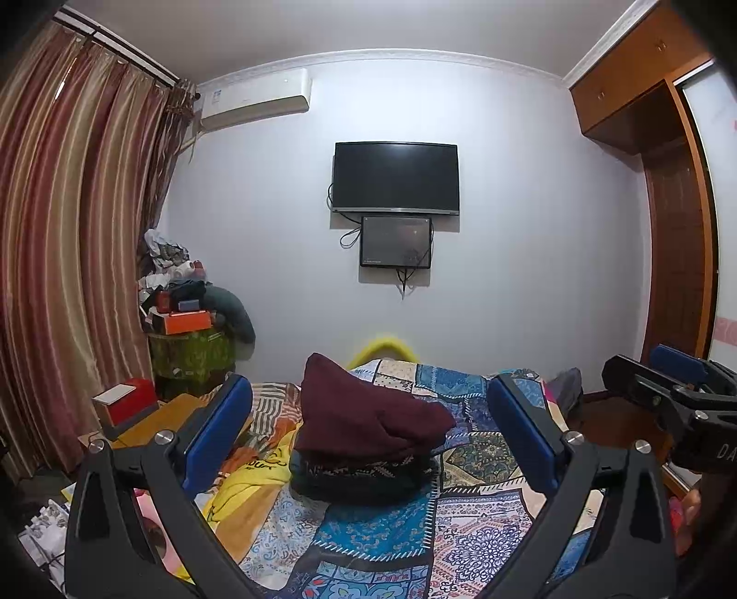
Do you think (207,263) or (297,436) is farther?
(207,263)

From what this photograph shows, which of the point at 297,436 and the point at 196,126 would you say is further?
the point at 196,126

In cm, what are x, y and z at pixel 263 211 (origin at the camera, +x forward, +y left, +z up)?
(166.9, 68.2, 55.5)

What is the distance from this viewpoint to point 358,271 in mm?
1666

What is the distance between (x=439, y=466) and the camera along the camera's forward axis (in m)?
0.543

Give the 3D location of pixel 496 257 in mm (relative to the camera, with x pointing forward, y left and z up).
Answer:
(1596, -772, 244)

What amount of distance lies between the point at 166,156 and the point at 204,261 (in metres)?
0.893

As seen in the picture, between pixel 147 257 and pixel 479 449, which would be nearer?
pixel 479 449

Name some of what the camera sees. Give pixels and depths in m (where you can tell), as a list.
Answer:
- red box (131, 399)
- patchwork bedspread (383, 530): 0.396 m
- folded maroon garment (364, 413): 0.431 m
- folded dark patterned garment (364, 475): 0.445 m
- striped curtain (69, 258)
- television (396, 178): 1.529 m

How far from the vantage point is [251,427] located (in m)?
0.892

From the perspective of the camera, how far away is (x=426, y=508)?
0.414 metres

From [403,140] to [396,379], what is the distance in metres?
1.415

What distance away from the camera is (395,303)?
5.476 ft

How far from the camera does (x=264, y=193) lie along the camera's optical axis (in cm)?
165.9

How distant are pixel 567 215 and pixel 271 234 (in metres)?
1.977

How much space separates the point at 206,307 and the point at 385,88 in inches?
70.35

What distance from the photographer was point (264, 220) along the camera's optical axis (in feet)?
5.496

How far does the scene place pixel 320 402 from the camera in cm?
44.4
